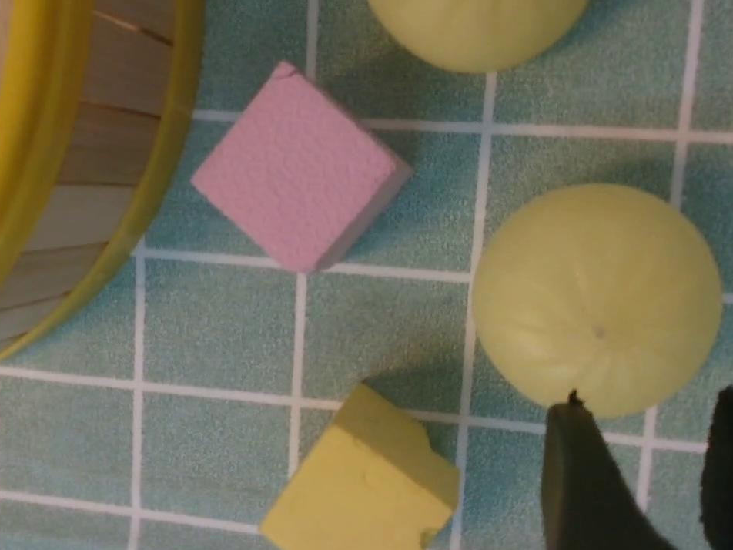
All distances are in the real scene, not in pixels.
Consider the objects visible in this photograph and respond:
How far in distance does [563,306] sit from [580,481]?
68mm

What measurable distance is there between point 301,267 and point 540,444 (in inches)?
3.38

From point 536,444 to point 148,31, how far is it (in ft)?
0.486

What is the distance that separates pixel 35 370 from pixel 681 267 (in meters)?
0.187

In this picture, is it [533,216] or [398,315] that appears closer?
[533,216]

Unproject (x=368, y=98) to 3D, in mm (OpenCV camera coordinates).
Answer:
(1, -48, 193)

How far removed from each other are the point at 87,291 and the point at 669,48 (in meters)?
0.172

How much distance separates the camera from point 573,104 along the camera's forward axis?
184mm

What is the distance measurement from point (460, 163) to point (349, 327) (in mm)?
56

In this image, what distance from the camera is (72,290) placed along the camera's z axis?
19.6 cm

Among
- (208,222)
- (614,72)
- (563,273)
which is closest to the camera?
(563,273)

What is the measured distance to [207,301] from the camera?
0.680ft

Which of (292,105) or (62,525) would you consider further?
(62,525)

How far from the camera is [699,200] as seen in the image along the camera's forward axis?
180mm

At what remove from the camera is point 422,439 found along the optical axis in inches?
7.49

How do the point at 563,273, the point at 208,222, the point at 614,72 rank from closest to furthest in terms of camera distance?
1. the point at 563,273
2. the point at 614,72
3. the point at 208,222

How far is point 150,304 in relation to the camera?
21.1cm

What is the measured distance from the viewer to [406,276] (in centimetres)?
19.6

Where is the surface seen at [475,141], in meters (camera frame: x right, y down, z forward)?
(0.029, -0.036, 0.189)

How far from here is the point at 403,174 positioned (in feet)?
0.575

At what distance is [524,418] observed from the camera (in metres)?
0.194

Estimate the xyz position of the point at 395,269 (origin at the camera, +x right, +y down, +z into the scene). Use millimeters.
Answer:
(8, -1, 196)
